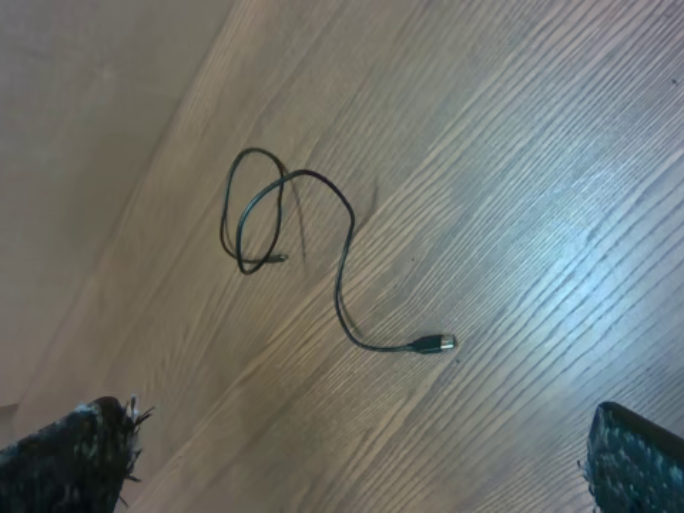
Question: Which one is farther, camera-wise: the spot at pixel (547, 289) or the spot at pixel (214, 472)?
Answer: The spot at pixel (214, 472)

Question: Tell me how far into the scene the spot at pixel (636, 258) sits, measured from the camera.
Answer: About 0.351 m

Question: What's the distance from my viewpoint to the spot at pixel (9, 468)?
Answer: About 0.066 m

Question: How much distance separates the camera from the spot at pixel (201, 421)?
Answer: About 0.675 m

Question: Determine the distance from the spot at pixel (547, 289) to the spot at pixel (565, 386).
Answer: About 0.083 m

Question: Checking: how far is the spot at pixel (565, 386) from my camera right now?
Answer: About 0.383 m

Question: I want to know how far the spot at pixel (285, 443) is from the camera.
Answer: About 0.575 m

